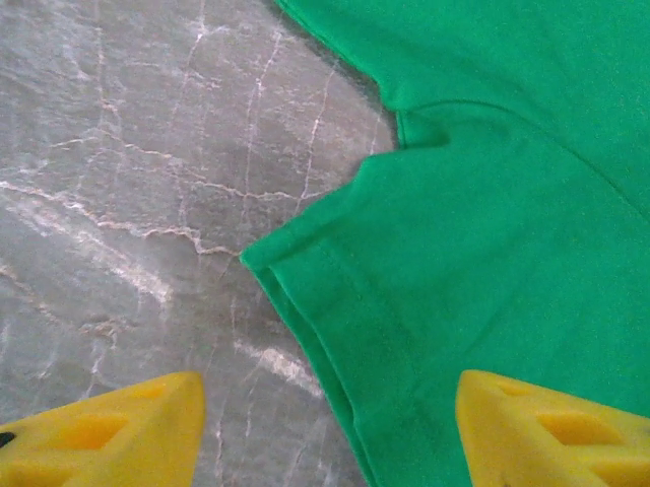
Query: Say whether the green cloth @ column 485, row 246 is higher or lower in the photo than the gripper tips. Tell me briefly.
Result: The green cloth @ column 485, row 246 is higher in the photo.
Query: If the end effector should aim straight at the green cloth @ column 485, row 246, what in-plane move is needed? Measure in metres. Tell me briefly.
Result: Just 0.052 meters right and 0.013 meters up.
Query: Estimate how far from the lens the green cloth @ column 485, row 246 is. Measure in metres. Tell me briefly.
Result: Its depth is about 0.131 meters.
